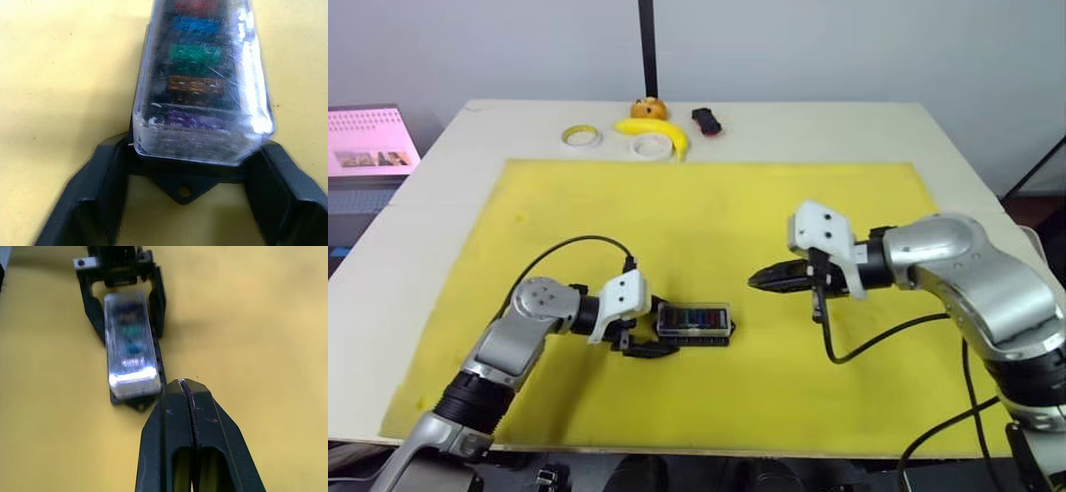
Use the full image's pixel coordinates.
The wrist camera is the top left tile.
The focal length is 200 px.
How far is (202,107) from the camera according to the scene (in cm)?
6.1

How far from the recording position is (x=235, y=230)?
0.255ft

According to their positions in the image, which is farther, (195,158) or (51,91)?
(51,91)

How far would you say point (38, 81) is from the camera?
12.0 centimetres

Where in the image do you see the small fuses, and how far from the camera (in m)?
(197,53), 0.073 m

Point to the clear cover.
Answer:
(202, 110)

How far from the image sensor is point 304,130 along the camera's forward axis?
0.324 feet

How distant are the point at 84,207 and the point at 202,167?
0.041 meters

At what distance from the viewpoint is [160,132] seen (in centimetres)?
6.1

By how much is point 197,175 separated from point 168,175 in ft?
0.037

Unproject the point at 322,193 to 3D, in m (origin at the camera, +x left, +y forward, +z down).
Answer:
(-0.046, 0.056, 0.021)

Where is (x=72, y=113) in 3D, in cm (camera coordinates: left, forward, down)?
(4.7, 10.7, -0.4)

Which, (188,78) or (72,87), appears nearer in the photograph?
(188,78)

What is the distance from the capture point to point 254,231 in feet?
0.253

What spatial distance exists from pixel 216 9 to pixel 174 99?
0.050 metres

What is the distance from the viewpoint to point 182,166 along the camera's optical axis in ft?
0.242

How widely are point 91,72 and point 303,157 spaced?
0.397 feet

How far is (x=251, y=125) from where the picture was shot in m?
0.059
